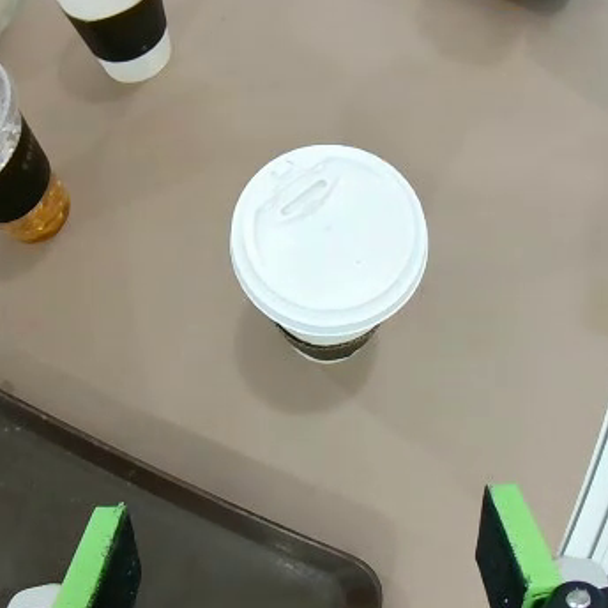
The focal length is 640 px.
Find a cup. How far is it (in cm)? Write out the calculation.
Pixel: (327, 246)
Edge pixels: (258, 172), (397, 311)
Size in the image = sqrt((397 - 258)^2 + (311 - 172)^2) = 197 px
Actual size: about 8.9 cm
Depth = focal length * actual size / size in the image = 640 * 8.9 / 197 = 28.9 cm
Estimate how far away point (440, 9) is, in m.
0.484
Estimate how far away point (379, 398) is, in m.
0.416
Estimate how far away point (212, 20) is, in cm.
51.7
